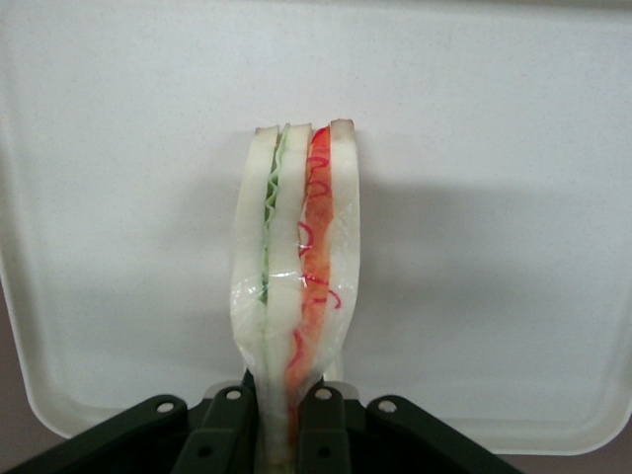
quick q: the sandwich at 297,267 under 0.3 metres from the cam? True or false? True
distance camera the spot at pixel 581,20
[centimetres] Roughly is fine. 18 centimetres
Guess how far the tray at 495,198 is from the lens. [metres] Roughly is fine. 0.21 metres
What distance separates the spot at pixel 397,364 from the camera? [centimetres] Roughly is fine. 24 centimetres
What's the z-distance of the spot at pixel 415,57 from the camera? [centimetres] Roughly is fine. 19 centimetres
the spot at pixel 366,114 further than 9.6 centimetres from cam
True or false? True
